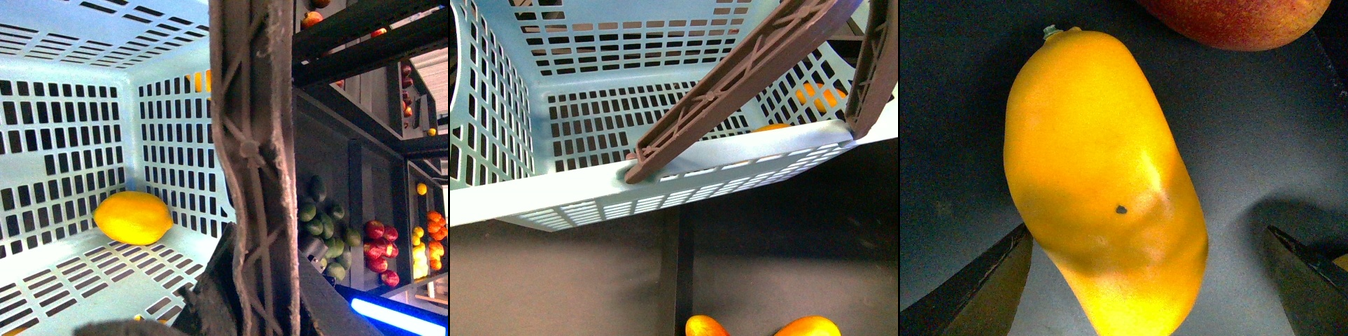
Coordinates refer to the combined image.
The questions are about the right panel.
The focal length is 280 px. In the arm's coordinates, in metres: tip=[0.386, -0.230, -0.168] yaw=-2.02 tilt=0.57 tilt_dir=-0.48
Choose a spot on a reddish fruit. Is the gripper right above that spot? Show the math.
Reddish fruit: at (1236, 18)
Going straight down, the gripper lands at: (1146, 233)
Offset right in the image ≈ 0.026 m
Offset up in the image ≈ 0.071 m
Image right, in the arm's axes = (cos(yaw), sin(yaw)) = (cos(-2.02), sin(-2.02)) = (-0.434, -0.901)
Image up, in the arm's axes = (-sin(yaw), cos(yaw)) = (0.901, -0.434)
Move = offset right · image right + offset up · image up = 0.026 · (-0.434, -0.901) + 0.071 · (0.901, -0.434) = (0.053, -0.054) m
New position = tip + move = (0.386, -0.230) + (0.053, -0.054) = (0.439, -0.284) m
Distance to move = √(0.053² + (-0.054)²) = 0.076 m
Lined up (within 0.02 m)? 0.076 ≥ 0.02, so no
